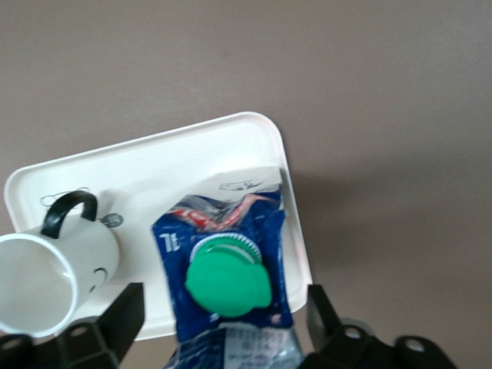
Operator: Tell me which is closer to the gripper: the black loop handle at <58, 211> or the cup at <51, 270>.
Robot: The black loop handle
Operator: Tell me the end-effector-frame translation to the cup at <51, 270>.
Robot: Left by 20.7 cm, down by 5.5 cm, forward by 16.2 cm
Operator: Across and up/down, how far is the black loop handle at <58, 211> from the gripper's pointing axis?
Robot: Left by 15.9 cm, up by 2.5 cm
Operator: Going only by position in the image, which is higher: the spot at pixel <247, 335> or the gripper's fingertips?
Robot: The gripper's fingertips
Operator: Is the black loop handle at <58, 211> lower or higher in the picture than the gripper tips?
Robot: Higher
